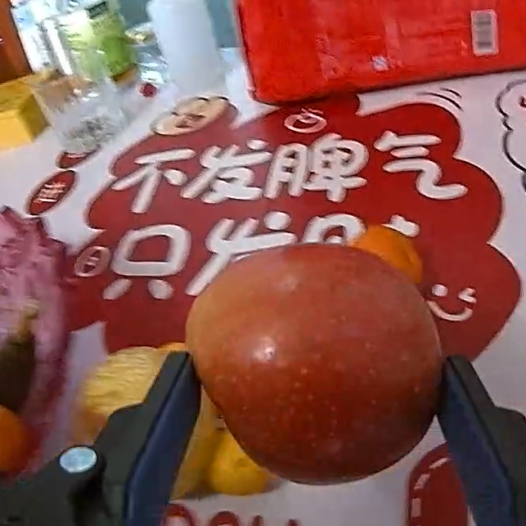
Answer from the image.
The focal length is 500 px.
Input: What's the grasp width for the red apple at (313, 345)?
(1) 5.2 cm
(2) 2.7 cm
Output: 1
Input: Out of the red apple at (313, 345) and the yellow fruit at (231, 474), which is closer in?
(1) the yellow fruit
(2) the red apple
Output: 2
